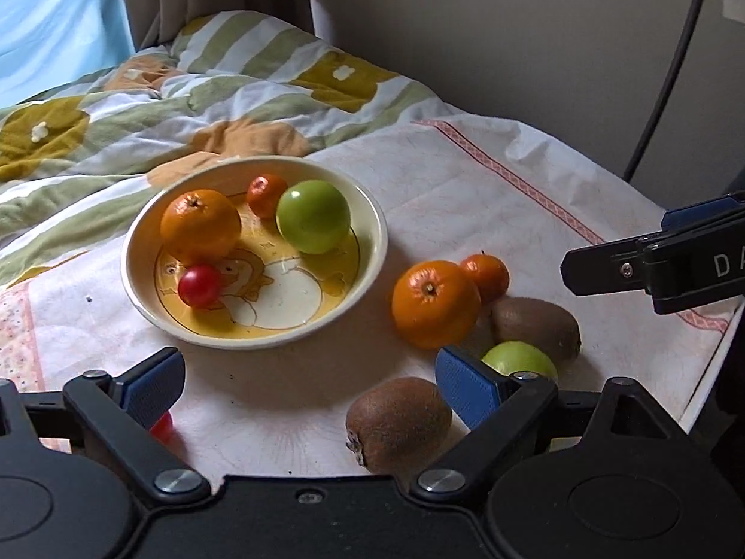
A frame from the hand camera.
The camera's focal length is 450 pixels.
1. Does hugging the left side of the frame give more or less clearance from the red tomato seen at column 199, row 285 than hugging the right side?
less
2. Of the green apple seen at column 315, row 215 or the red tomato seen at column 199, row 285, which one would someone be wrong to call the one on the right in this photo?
the red tomato
